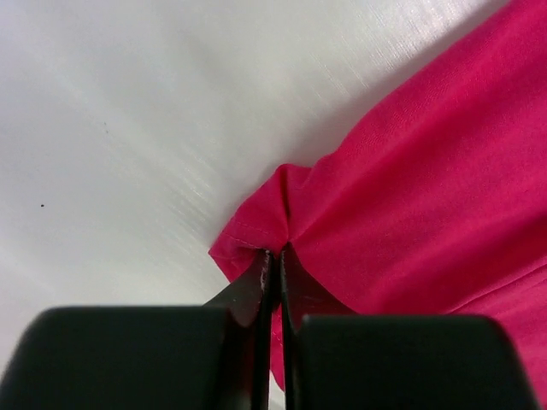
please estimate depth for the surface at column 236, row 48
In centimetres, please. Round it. 11 cm.
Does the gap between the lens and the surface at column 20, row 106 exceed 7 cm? yes
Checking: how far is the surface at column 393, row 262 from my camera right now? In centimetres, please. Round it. Roughly 15 cm from the viewpoint.
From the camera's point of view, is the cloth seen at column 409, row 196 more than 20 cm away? no
